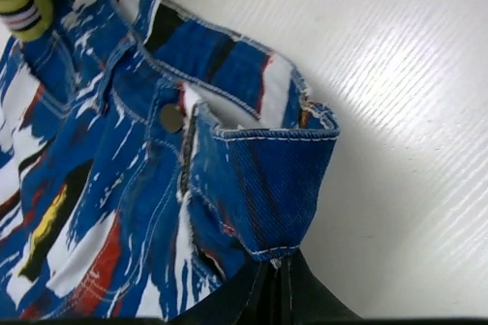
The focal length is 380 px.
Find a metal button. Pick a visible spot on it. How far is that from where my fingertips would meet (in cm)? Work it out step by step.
Where the fingertips would meet: pixel (278, 248), depth ≈ 14.9 cm
Metal button: pixel (171, 118), depth ≈ 24.9 cm
Ahead = object depth - fingertip depth = 24.9 - 14.9 = 10.0 cm
Right of the fingertips ≈ -7.3 cm
Down from the fingertips ≈ -7.2 cm
Distance = sqrt(ahead^2 + right^2 + down^2) = sqrt(10.0^2 + (-7.3)^2 + (-7.2)^2) = 14.3 cm
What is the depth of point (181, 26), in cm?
25.3
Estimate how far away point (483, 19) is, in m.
0.194
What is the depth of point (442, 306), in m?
0.206
